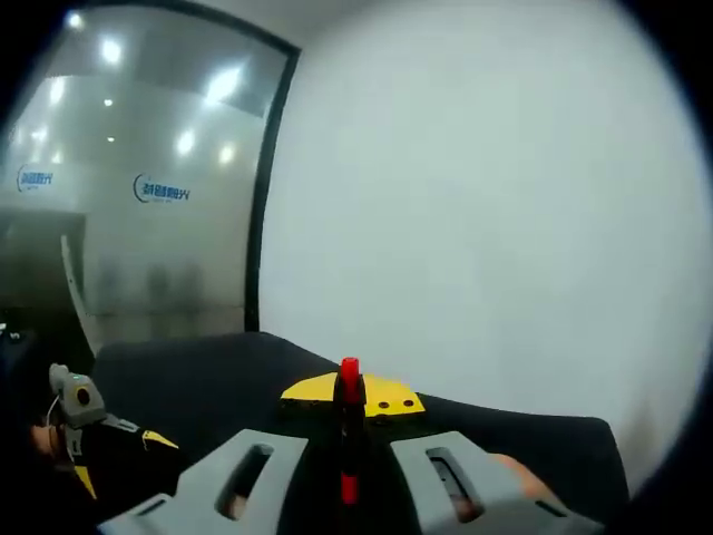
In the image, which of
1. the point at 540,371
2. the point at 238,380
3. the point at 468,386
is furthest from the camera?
the point at 238,380

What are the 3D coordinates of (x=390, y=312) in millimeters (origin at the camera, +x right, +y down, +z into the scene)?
(88, 113, 567)

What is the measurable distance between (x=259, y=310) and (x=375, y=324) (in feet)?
1.864

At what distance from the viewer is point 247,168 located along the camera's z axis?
88.1 centimetres

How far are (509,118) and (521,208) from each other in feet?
0.748

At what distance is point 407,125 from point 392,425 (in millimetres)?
661

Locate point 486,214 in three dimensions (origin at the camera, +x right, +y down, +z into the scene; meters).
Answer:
(0.278, -0.110, 0.433)

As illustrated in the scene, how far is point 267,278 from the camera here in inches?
35.04

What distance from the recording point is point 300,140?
0.812 m

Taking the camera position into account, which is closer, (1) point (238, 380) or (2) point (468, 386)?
(2) point (468, 386)

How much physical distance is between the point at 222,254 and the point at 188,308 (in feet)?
0.832

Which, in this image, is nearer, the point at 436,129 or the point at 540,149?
the point at 540,149

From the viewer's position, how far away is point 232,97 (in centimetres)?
74.2

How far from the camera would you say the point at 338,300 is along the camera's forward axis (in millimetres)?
668

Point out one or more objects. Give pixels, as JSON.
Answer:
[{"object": "pen", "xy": [350, 429]}]

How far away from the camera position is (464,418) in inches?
14.59

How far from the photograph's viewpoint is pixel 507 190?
1.318 ft

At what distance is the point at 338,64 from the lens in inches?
28.26
